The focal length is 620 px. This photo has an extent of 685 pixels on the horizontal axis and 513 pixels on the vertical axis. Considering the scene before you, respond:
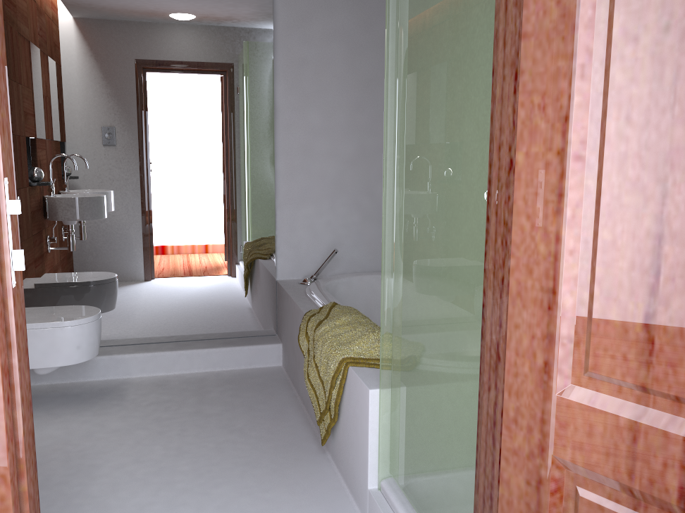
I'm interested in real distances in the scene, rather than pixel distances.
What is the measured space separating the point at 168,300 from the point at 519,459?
2.78m

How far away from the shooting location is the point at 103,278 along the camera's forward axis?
3321mm

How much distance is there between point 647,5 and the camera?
0.73m

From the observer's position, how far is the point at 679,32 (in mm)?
708

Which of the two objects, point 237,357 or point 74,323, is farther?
point 237,357

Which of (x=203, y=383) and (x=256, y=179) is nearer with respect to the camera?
(x=203, y=383)

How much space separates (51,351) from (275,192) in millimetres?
1412

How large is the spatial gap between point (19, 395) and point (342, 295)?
8.92 ft

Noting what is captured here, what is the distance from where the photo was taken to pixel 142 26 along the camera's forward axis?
3.18 metres

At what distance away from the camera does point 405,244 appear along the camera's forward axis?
68.1 inches

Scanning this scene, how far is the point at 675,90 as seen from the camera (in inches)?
28.2

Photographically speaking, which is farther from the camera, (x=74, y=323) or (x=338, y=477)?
(x=74, y=323)

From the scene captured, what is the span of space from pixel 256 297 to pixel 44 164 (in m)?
1.30

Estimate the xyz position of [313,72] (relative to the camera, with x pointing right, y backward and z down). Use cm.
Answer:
(-16, -346, -102)

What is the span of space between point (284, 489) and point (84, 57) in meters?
2.33

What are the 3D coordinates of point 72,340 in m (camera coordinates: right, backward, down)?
(-1.19, -2.74, 0.37)

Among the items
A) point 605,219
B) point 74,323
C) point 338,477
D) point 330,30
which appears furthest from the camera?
point 330,30

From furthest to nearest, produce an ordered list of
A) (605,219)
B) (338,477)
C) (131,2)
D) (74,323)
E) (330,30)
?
(330,30) → (131,2) → (74,323) → (338,477) → (605,219)

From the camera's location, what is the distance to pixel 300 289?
3338 millimetres

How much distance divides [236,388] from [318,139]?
4.72ft

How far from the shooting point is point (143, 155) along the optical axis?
328 cm

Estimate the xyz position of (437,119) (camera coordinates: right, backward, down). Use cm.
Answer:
(23, -149, -33)

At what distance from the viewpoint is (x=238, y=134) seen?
3.39 m
